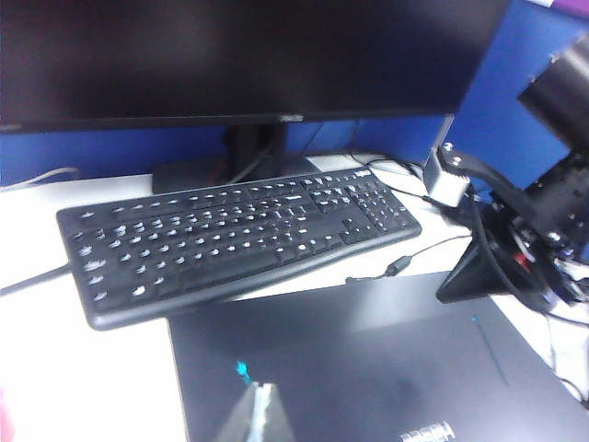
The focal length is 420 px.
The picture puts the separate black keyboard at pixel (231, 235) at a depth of 46.3 cm.
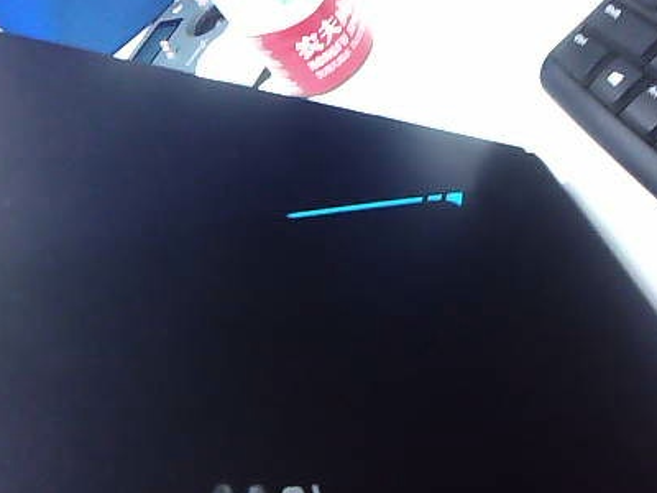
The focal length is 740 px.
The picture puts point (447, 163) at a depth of 28.5 cm.
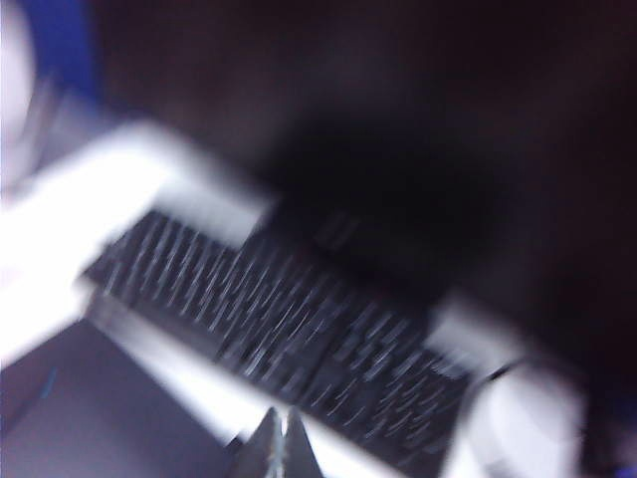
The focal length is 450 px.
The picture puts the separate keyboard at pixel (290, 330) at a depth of 50.5 cm.
